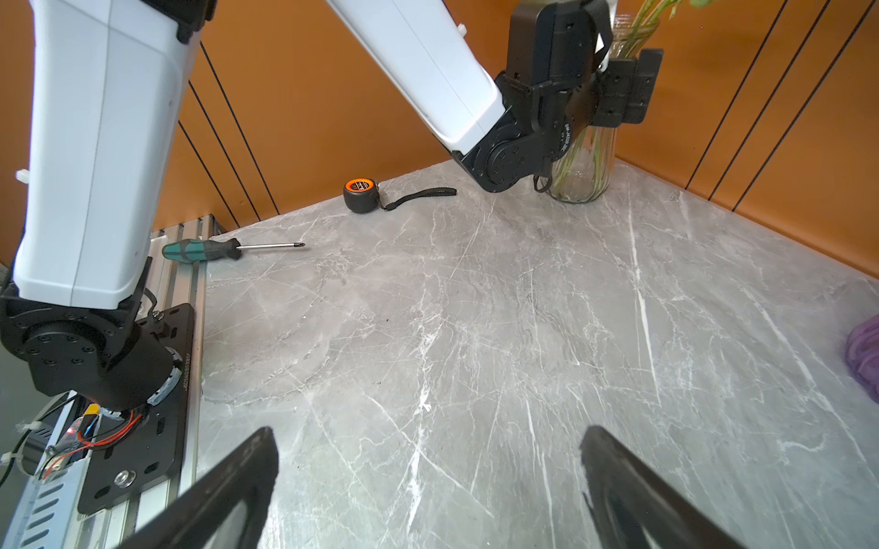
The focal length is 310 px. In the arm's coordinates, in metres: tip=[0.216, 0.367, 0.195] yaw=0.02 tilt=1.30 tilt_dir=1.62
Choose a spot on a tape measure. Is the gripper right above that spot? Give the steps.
Tape measure: pixel (361, 189)
Going straight down, the gripper lands at: (444, 546)
Gap right in the picture ≈ -0.114 m
Gap up in the picture ≈ 0.406 m
Picture right, in the arm's axes = (cos(yaw), sin(yaw)) = (cos(0.02), sin(0.02)) = (1.000, 0.020)
Picture up, in the arm's axes = (-sin(yaw), cos(yaw)) = (-0.020, 1.000)
Move = gap right × picture right + gap up × picture up = -0.114 × (1.000, 0.020) + 0.406 × (-0.020, 1.000) = (-0.122, 0.404) m
Target = tip + move = (0.216, 0.367) + (-0.122, 0.404) = (0.094, 0.771) m
Length of the move = √((-0.122)² + 0.404²) = 0.422 m
Lined up (within 0.02 m)? 0.422 ≥ 0.02, so no
